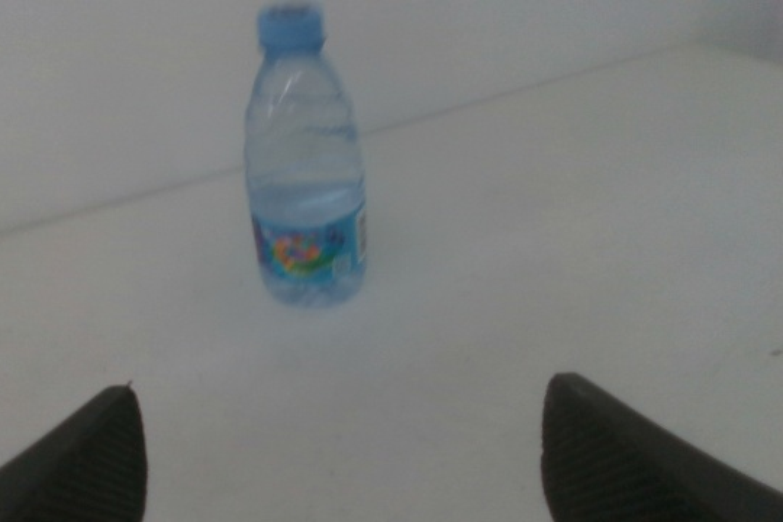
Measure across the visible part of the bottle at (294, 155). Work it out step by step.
Actual size: about 6.1 cm
Edges: (246, 158), (359, 152)
Apparent size = sqrt((359 - 246)^2 + (158 - 152)^2) = 113 px
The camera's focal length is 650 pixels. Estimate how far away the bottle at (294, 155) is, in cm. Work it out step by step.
Depth = focal length * actual size / apparent size = 650 * 6.1 / 113 = 35.1 cm
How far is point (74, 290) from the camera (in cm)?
41.3
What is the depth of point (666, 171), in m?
0.481
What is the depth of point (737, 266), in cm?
38.8
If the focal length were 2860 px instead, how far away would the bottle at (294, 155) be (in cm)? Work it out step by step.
Depth = focal length * actual size / apparent size = 2860 * 6.1 / 113 = 154.4 cm
